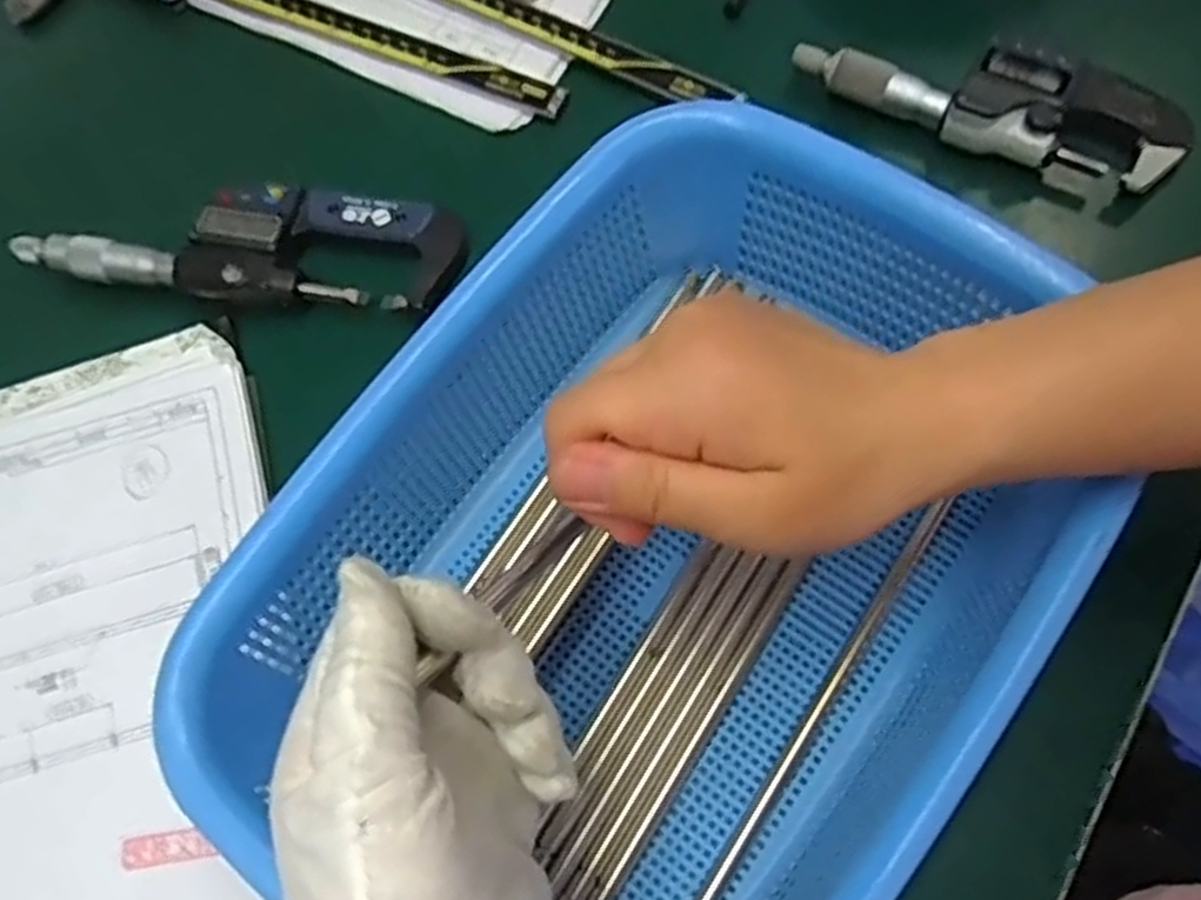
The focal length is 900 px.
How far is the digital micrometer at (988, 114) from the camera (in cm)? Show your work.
Opposite edges: (799, 43), (1156, 186)
Real size: about 16.4 cm
Size in the image = sqrt((1156 - 799)^2 + (186 - 43)^2) = 385 px
Distance from the camera = focal length * real size / size in the image = 900 * 16.4 / 385 = 38.3 cm
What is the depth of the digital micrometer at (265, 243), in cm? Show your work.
Opposite edges: (7, 240), (467, 261)
Real size: about 19.2 cm
Size in the image = sqrt((467 - 7)^2 + (261 - 240)^2) = 460 px
Distance from the camera = focal length * real size / size in the image = 900 * 19.2 / 460 = 37.6 cm
